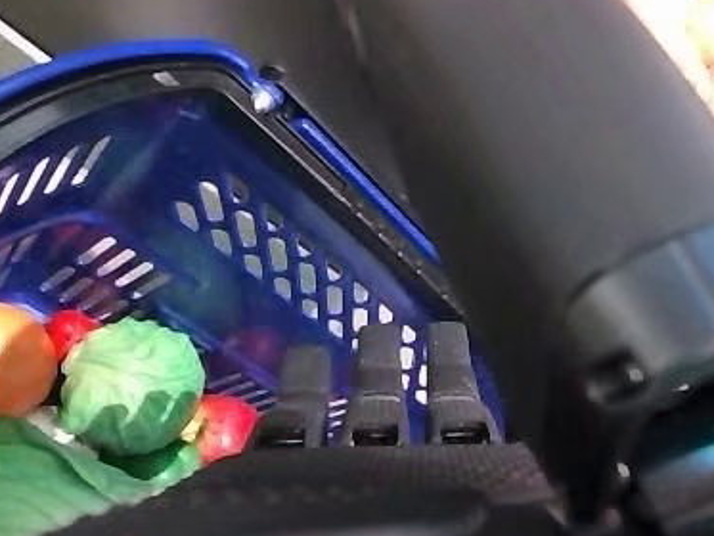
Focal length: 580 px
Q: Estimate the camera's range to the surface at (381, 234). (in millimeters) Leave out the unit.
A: 302
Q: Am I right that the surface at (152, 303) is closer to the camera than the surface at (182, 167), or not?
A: no
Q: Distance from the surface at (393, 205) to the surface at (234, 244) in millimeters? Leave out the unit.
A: 96
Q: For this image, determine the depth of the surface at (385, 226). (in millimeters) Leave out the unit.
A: 304
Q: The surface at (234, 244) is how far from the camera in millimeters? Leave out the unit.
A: 341
